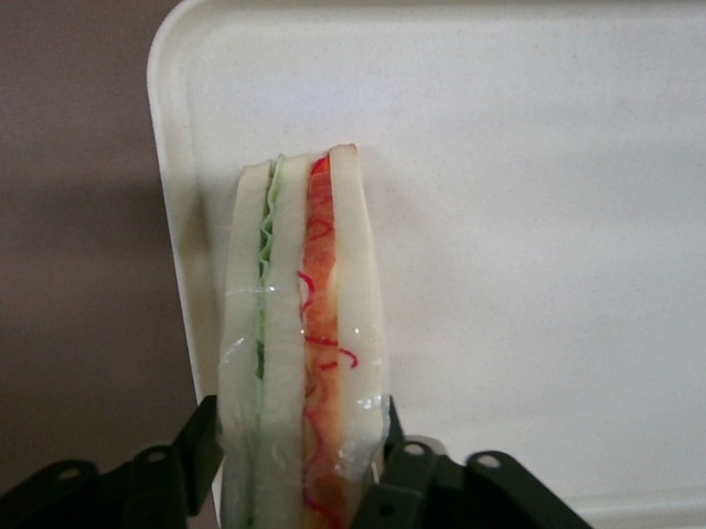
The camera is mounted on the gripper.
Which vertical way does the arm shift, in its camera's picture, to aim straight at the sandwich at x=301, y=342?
up
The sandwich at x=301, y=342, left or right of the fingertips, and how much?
left 0.4 cm
